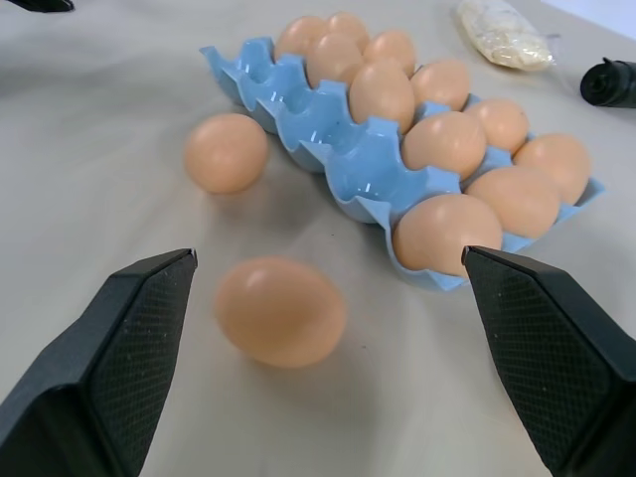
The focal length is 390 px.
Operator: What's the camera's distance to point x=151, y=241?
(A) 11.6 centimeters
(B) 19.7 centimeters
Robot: B
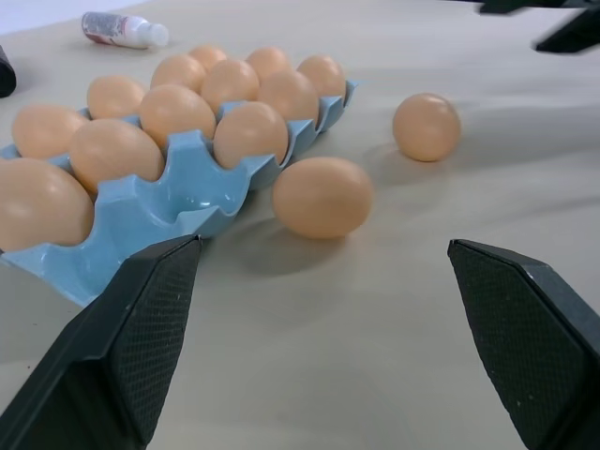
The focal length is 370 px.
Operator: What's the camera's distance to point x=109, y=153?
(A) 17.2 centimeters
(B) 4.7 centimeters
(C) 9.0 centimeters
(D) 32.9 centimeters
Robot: A
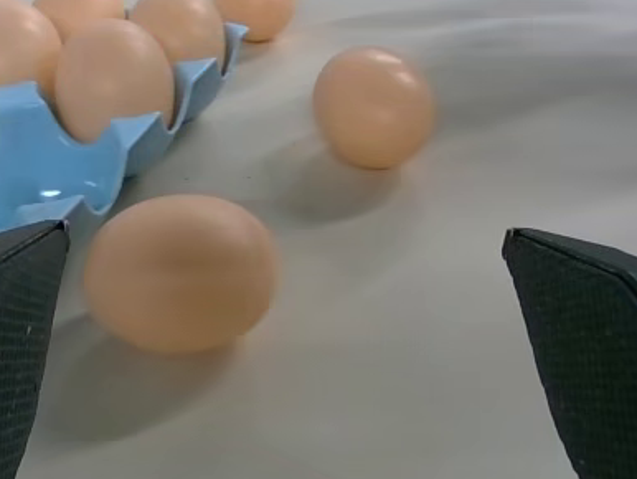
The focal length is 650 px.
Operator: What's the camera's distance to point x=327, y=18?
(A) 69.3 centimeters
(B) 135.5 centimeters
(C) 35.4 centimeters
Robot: C
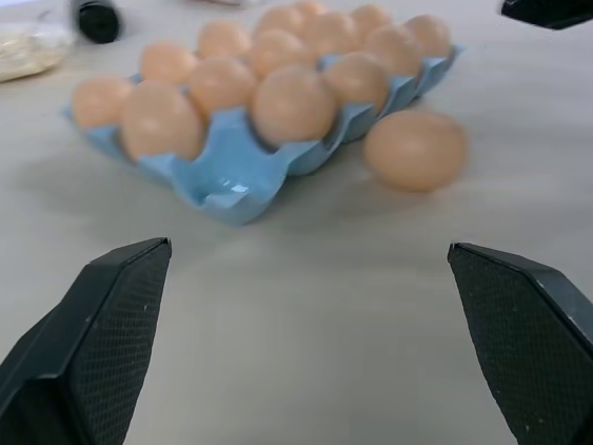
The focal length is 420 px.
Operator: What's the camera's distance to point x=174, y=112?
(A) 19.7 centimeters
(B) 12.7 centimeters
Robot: A
